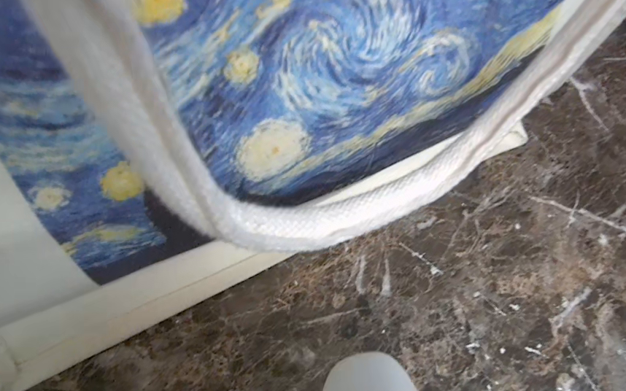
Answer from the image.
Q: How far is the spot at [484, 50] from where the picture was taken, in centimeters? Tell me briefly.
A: 21.3 cm.
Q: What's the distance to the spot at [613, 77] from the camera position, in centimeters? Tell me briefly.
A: About 40.5 cm.
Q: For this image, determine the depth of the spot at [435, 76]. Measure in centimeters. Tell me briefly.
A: Roughly 21.3 cm from the viewpoint.
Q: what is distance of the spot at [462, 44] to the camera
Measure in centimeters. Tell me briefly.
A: It's 20.6 cm away.
